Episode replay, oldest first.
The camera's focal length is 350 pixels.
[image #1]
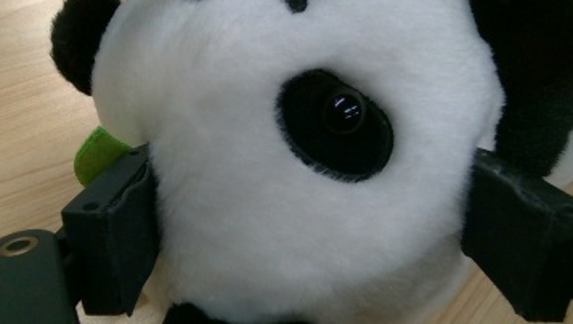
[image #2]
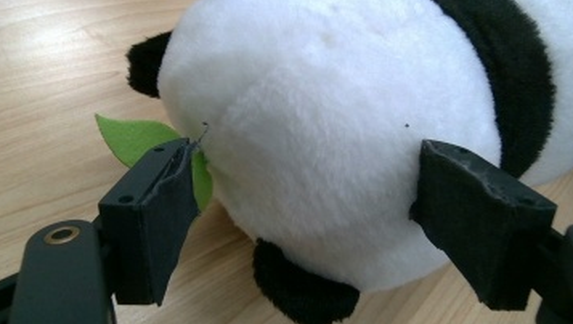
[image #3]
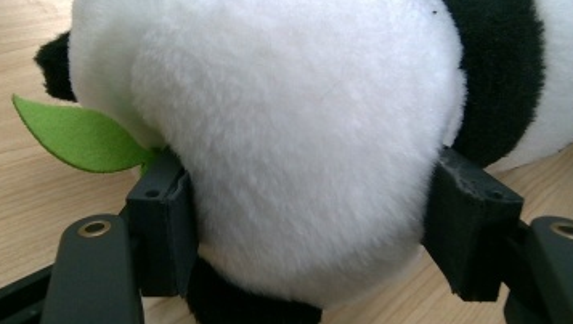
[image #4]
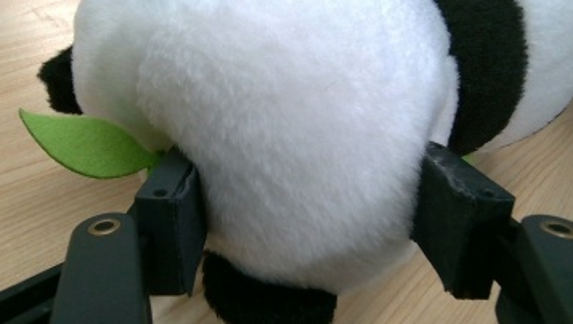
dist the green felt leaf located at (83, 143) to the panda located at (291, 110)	7 centimetres
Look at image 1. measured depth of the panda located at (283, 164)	7 centimetres
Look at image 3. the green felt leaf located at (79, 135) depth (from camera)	12 centimetres
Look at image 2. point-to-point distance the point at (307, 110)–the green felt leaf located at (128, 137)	6 centimetres
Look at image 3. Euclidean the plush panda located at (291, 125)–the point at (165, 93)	3 centimetres
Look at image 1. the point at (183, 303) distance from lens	7 centimetres
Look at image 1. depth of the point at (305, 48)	7 centimetres
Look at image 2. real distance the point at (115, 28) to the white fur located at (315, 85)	19 centimetres
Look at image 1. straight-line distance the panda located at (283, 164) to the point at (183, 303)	4 centimetres
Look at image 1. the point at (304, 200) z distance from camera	7 centimetres
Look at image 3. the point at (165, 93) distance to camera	8 centimetres
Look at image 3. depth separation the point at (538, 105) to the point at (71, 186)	2 centimetres
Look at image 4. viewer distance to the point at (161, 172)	8 centimetres
